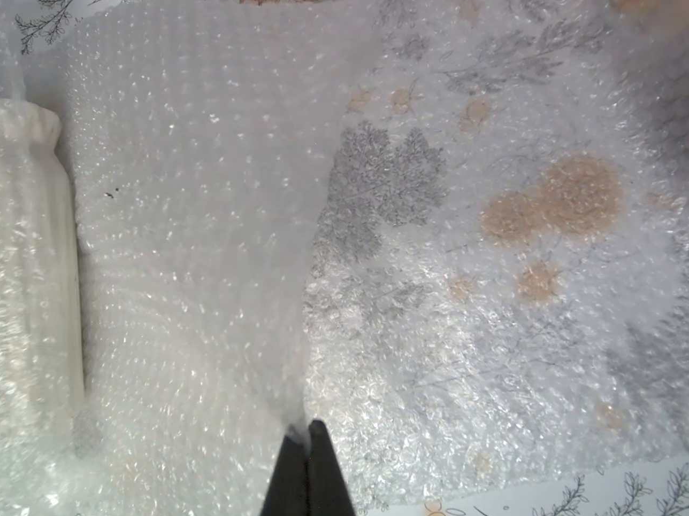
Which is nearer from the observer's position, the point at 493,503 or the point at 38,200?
the point at 38,200

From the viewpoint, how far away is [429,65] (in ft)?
0.781

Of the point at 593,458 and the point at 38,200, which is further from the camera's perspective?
the point at 593,458

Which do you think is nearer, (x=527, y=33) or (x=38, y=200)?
(x=38, y=200)

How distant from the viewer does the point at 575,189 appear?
0.237 meters

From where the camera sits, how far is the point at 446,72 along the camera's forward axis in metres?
0.238

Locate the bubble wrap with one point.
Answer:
(184, 203)

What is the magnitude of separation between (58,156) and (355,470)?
276 millimetres

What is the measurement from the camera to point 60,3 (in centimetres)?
24.0

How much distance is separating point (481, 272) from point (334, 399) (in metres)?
0.119

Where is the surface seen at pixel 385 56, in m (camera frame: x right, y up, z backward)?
(0.026, 0.126, -0.238)

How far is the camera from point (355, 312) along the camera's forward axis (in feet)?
0.775

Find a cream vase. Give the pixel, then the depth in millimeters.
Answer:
(27, 258), 186 millimeters

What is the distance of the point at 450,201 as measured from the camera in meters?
0.237

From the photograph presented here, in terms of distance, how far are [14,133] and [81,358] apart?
134 mm

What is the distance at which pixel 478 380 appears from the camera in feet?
0.776

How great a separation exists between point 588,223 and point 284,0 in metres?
0.239

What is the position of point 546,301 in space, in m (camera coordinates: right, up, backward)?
(0.120, -0.023, -0.237)

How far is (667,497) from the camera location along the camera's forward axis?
23.7 centimetres
